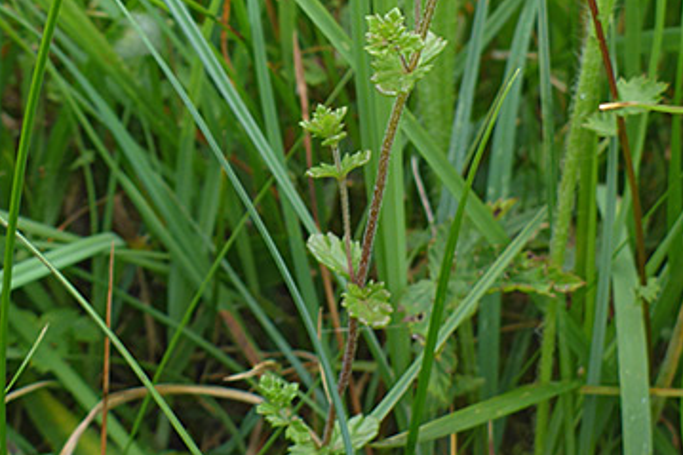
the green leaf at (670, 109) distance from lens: 0.228 m.
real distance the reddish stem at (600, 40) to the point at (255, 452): 0.125 m.
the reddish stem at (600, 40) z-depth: 0.243 m.
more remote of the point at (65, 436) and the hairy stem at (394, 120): The point at (65, 436).
